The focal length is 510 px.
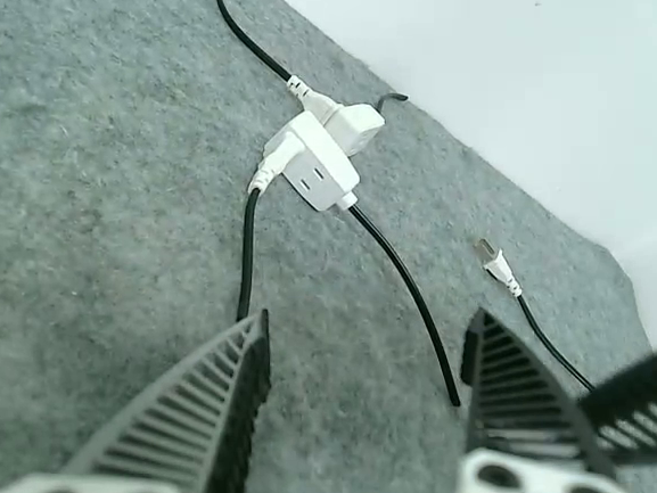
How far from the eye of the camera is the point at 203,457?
0.081m

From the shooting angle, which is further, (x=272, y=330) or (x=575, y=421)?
(x=272, y=330)

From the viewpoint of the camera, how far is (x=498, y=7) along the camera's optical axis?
428mm

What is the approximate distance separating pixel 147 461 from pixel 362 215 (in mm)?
239

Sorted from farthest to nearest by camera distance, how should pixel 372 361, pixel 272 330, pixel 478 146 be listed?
pixel 478 146 > pixel 372 361 > pixel 272 330

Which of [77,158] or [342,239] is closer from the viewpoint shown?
[77,158]

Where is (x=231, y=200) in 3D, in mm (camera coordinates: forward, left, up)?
(255, 48, 23)

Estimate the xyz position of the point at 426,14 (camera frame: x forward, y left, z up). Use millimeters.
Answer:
(430, -82, 195)

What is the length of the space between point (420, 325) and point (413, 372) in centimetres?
3.7

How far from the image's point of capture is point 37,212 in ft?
0.595

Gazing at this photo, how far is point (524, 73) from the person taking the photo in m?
0.481

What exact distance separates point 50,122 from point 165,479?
0.176 metres

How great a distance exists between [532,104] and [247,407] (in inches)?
19.51

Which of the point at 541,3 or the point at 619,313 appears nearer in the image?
the point at 541,3

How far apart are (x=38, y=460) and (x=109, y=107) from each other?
150mm

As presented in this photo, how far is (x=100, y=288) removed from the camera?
18.5cm

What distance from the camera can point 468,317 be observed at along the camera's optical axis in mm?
364

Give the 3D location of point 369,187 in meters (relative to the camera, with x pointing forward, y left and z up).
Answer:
(0.359, -0.029, 0.042)

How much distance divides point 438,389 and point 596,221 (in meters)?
0.474

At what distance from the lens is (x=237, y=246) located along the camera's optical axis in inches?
9.54

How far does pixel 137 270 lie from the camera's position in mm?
199

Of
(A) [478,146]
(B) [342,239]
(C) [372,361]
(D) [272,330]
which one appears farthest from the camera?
(A) [478,146]

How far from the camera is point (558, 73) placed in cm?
48.3
